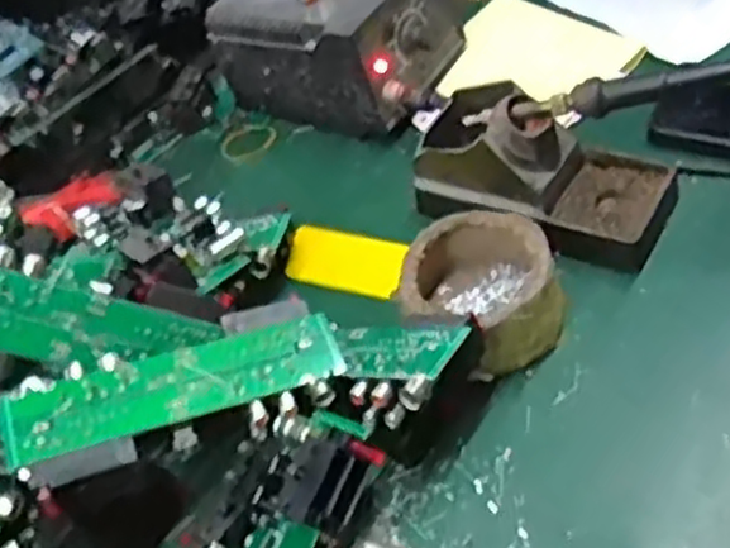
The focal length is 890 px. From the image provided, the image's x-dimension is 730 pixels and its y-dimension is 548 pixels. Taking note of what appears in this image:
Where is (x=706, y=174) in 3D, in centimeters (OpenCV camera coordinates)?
(21.3, -6.2, 53.0)

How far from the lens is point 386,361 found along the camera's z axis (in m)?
0.428

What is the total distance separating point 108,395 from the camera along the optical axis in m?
0.419

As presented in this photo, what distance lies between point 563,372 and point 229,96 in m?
0.362

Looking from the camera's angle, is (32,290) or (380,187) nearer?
(32,290)

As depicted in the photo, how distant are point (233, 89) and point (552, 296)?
1.122ft

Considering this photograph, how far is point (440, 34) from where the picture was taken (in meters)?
0.639

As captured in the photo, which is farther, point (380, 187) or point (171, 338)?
point (380, 187)

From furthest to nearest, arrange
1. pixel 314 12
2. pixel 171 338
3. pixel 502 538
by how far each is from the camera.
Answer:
pixel 314 12 → pixel 171 338 → pixel 502 538

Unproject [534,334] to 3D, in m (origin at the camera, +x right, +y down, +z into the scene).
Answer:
(0.089, 0.032, 0.460)

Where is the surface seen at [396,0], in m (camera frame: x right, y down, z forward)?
(0.023, -0.185, 0.600)

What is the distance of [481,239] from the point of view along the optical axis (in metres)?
0.500

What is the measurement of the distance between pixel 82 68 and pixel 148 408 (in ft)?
1.222

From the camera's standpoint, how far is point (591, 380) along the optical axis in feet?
1.506

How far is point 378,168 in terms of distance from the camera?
614 millimetres

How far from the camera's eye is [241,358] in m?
0.436

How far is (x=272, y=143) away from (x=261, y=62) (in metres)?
0.058

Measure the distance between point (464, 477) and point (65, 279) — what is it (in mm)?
251

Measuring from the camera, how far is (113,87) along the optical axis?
722 mm

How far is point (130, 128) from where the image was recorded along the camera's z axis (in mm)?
685

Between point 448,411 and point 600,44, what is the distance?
34.4 centimetres

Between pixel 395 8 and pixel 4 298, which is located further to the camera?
pixel 395 8

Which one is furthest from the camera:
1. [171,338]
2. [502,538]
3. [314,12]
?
[314,12]
